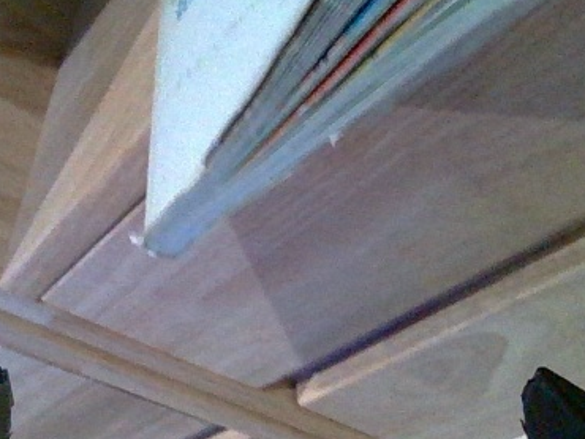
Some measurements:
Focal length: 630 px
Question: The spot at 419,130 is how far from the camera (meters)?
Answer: The camera is 0.204 m from the spot at 419,130.

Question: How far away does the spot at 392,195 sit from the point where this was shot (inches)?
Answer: 8.9 in from the camera.

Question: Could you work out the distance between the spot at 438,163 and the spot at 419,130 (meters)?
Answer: Estimated: 0.018 m.

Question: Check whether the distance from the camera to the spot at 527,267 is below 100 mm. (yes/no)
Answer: No.

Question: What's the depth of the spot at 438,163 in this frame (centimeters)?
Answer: Approximately 21.7 cm.

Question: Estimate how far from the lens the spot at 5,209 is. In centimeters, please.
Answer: The depth is 27.3 cm.

